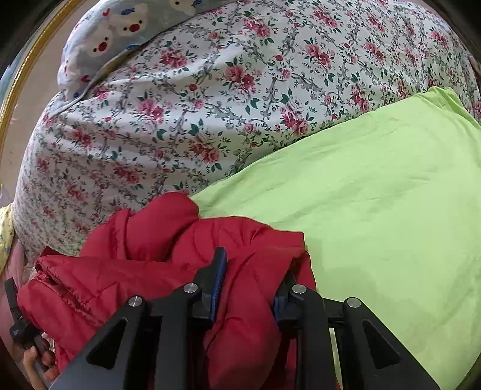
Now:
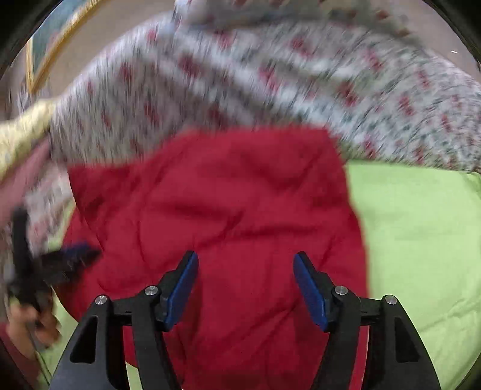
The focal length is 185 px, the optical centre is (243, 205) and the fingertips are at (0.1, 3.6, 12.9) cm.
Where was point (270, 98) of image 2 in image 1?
[157, 130]
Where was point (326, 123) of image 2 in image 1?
[227, 122]
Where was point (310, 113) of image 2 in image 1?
[204, 122]
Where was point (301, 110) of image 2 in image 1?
[193, 124]
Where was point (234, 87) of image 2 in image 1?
[122, 137]
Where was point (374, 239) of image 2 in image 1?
[321, 232]
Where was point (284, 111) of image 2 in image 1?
[176, 135]
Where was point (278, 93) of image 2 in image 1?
[163, 120]
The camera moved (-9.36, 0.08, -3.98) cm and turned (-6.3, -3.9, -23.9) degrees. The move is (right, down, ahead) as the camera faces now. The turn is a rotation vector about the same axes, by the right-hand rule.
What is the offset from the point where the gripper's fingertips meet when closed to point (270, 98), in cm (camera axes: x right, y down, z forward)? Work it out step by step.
Match in image 1: (157, 130)
Lens distortion: too large to triangulate
Estimated depth ~ 26.4 cm
Right of the camera ~ 4.4 cm
Down from the camera ~ -17.4 cm
Offset = (right, down, depth) - fingertips = (4.4, -17.4, 26.4) - (0.1, 3.6, 12.9) = (4.3, -21.0, 13.5) cm
Between the fingers? no
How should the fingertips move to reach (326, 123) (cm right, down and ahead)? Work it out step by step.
Match in image 1: (227, 122)
Lens distortion: too large to triangulate
Estimated depth ~ 27.2 cm
Right of the camera ~ 14.1 cm
Down from the camera ~ -14.0 cm
Offset = (right, down, depth) - fingertips = (14.1, -14.0, 27.2) - (0.1, 3.6, 12.9) = (14.0, -17.6, 14.3) cm
Between the fingers? no
